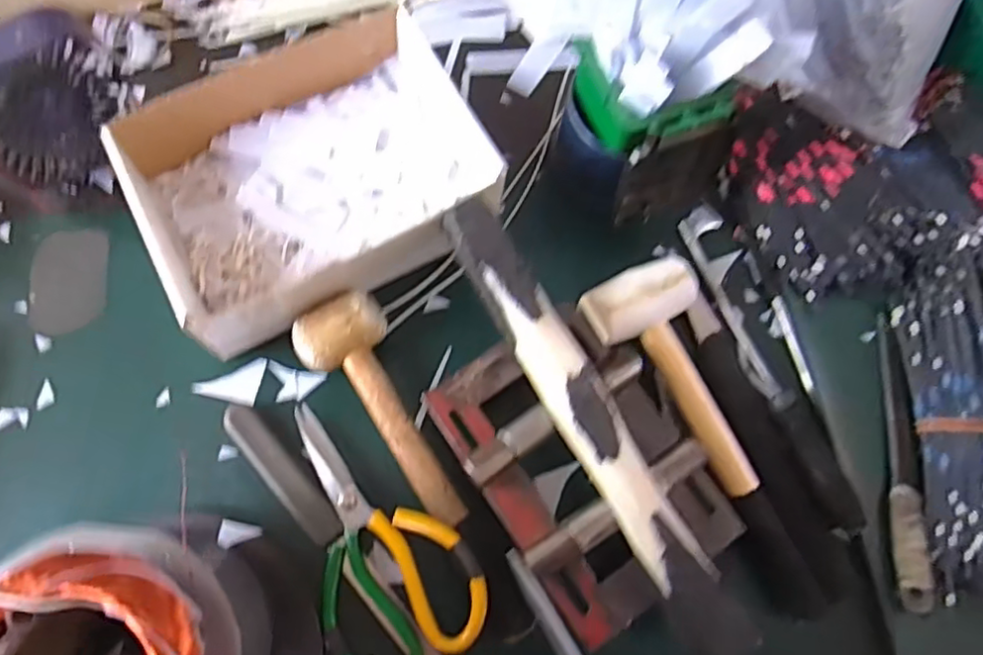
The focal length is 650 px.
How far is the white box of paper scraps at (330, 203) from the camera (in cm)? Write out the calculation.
Endpoints: (148, 257), (468, 104)
Real span ~ 27.0 cm
Span in the image = sqrt((468 - 148)**2 + (257 - 104)**2) = 355 px
Depth = focal length * real span / span in the image = 650 * 27.0 / 355 = 49.4 cm
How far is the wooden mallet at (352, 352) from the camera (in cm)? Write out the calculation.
Endpoints: (336, 296), (452, 527)
Real span ~ 18.2 cm
Span in the image = sqrt((452 - 336)**2 + (527 - 296)**2) = 258 px
Depth = focal length * real span / span in the image = 650 * 18.2 / 258 = 45.9 cm
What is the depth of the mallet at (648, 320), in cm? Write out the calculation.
Endpoints: (613, 277), (759, 485)
Real span ~ 18.2 cm
Span in the image = sqrt((759 - 613)**2 + (485 - 277)**2) = 254 px
Depth = focal length * real span / span in the image = 650 * 18.2 / 254 = 46.6 cm
